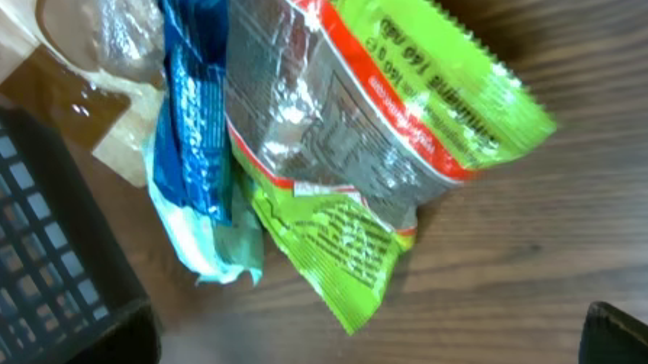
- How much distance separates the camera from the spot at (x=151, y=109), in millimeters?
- 334 mm
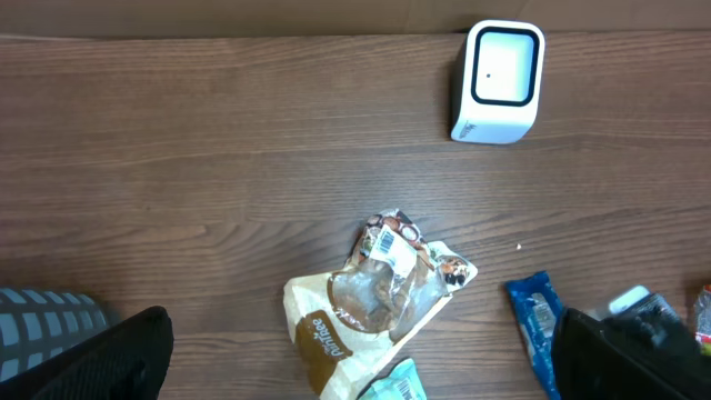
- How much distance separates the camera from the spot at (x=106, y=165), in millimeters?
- 441 mm
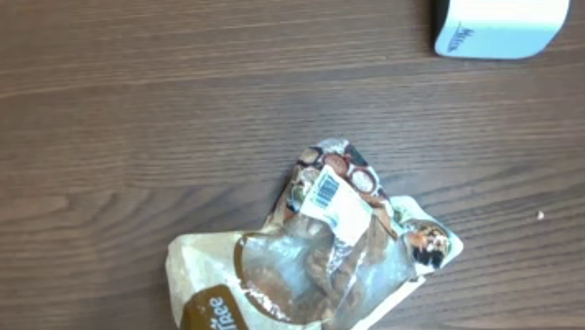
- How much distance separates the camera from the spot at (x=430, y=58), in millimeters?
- 455 mm
